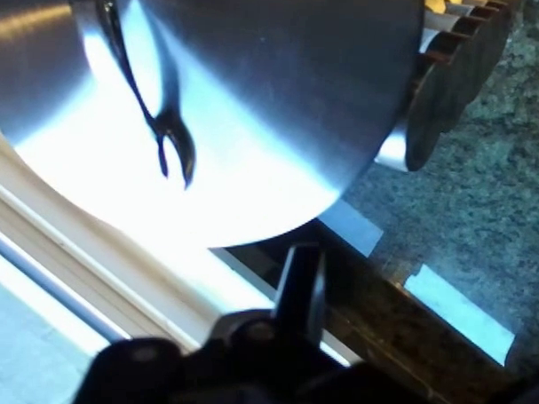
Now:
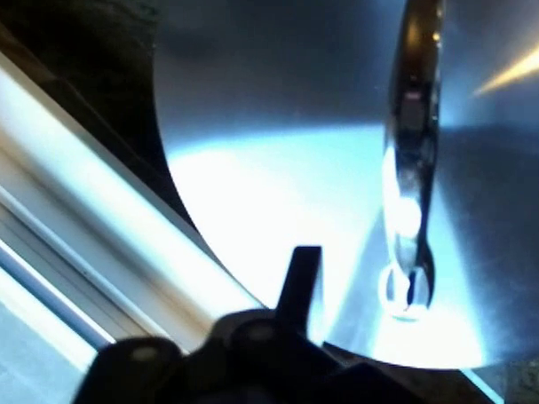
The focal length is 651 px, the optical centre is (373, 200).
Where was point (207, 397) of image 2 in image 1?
on the gripper
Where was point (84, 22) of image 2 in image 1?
hidden
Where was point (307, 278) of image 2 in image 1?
on the gripper
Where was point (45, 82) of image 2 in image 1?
hidden
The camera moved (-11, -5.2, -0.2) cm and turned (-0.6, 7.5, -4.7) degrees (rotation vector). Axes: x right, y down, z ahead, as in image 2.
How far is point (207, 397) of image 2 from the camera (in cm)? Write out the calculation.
Same point in image 1: it moves with the camera, so can't triangulate
Depth by eye ≈ 11.1 cm
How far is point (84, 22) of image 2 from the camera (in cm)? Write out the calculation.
Same point in image 1: hidden, so can't triangulate
Depth by eye ≈ 58.1 cm
